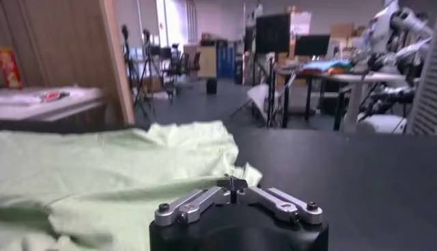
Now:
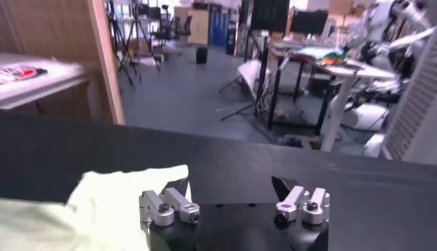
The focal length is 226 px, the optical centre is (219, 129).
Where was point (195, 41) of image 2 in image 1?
[205, 75]
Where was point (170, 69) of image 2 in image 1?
[182, 101]
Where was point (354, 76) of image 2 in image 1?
[362, 80]
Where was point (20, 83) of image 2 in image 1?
[44, 104]
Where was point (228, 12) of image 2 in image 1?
[234, 46]
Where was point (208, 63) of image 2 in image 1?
[218, 93]
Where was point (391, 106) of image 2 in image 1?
[407, 114]
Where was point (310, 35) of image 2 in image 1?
[315, 56]
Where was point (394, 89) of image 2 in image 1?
[406, 90]
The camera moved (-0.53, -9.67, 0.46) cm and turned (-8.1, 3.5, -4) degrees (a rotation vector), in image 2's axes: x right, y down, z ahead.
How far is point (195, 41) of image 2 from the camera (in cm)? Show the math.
In image 1: (205, 75)
Lens distortion: small
With the camera's turn undone = (205, 75) rotated by (8.1, -3.5, 4) degrees = (195, 38)
Disparity in y = 38 - 41 = -3 px, too small to triangulate
Estimated depth ~ 714.5 cm
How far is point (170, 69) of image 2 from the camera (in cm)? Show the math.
In image 1: (182, 101)
Lens distortion: small
With the camera's turn undone = (182, 101) rotated by (8.1, -3.5, 4) degrees = (170, 64)
Disparity in y = 64 - 69 = -5 px, too small to triangulate
Estimated depth ~ 436.5 cm
